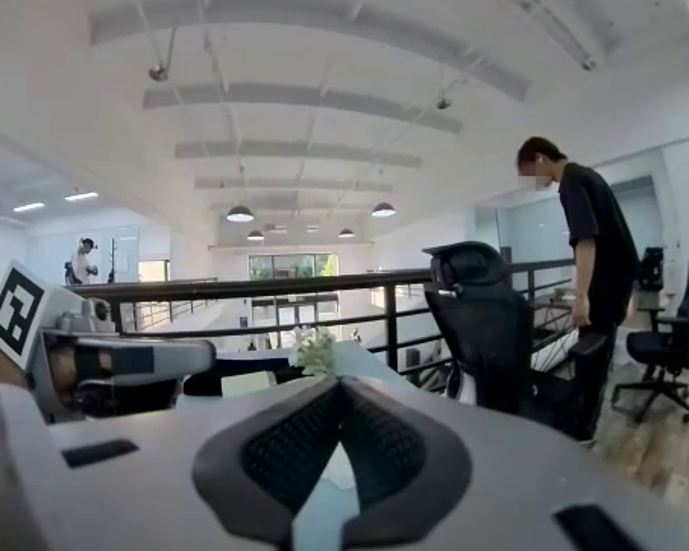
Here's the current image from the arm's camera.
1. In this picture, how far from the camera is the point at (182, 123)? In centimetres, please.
291.7 cm.
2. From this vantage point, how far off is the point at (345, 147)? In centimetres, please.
453.2 cm.
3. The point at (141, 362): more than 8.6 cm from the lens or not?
Yes.
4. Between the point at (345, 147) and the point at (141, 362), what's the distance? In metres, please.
5.238 m.
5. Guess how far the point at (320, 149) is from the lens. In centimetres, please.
439.6 cm.
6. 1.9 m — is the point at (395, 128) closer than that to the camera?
No.
